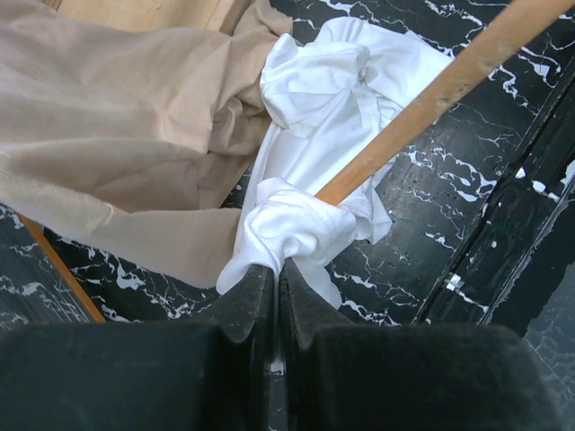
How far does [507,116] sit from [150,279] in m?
0.503

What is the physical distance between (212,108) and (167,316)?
11.20 inches

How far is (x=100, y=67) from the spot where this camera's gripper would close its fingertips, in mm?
289

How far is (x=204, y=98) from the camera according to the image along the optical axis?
0.344 m

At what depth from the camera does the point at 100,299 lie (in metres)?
0.476

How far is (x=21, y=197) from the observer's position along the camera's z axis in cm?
11.1

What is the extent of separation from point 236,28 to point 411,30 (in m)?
0.215

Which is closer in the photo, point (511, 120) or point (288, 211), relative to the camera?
point (288, 211)

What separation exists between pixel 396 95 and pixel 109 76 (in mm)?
309

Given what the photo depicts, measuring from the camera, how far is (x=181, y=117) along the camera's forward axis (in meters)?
0.328

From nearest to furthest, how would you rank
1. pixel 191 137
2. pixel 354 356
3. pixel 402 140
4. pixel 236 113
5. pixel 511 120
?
pixel 354 356
pixel 402 140
pixel 191 137
pixel 236 113
pixel 511 120

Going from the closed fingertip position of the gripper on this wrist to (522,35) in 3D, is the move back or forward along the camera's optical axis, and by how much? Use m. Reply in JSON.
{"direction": "back", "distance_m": 0.056}

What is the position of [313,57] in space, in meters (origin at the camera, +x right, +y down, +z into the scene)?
(0.035, -0.176, 0.384)

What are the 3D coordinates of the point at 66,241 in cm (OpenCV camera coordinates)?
(-29.2, 3.2, 47.4)

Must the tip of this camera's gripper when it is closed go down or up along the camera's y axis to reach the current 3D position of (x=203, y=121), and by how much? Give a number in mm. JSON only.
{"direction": "up", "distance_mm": 111}

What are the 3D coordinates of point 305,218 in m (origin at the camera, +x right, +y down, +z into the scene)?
(0.010, 0.000, 0.141)

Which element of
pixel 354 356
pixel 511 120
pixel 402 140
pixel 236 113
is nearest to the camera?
pixel 354 356

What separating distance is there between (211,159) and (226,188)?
0.053 metres

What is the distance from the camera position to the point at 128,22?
0.448m

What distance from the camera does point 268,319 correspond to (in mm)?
94

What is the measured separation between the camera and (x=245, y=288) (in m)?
0.102

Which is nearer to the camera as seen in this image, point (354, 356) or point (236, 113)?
point (354, 356)

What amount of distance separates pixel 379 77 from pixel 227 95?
18.3 cm

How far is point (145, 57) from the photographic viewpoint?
35.0 centimetres

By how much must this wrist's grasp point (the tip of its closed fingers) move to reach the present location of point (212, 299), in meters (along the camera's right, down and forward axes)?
(-0.089, 0.089, 0.318)

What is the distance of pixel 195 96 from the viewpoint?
34.2cm

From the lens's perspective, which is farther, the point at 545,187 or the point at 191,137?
the point at 545,187
